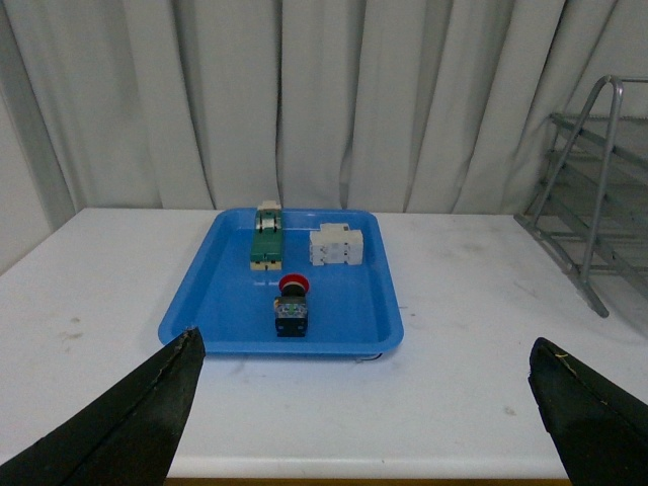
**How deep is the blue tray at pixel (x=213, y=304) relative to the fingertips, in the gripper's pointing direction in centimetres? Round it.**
34 centimetres

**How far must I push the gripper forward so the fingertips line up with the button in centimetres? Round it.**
29 centimetres

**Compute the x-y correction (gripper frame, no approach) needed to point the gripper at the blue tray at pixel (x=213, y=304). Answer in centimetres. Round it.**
15 centimetres to the left, then 25 centimetres down

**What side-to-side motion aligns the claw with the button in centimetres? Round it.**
4 centimetres to the left

